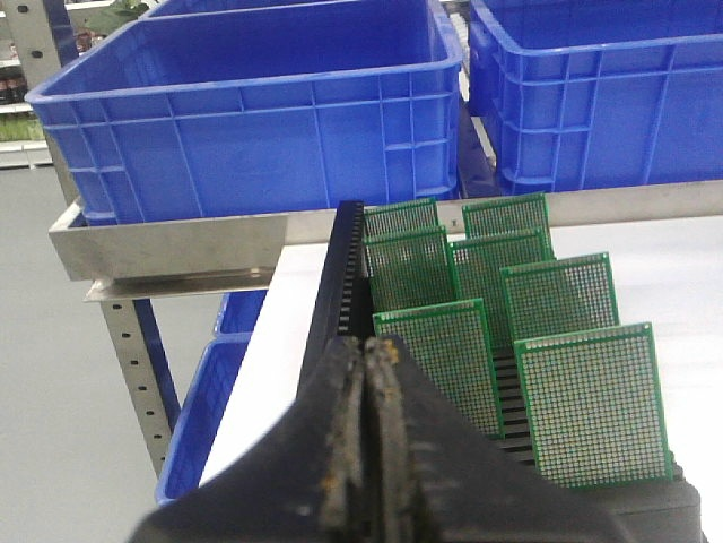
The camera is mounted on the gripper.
Of the surface at column 337, row 493 and the rack at column 339, row 282, the one sitting further away is the rack at column 339, row 282.
Of the surface at column 76, row 454 and the surface at column 546, row 411, the one sitting further away is the surface at column 76, row 454.
Of the surface at column 240, row 389 and the surface at column 523, row 22, the one sitting further away is the surface at column 523, row 22.
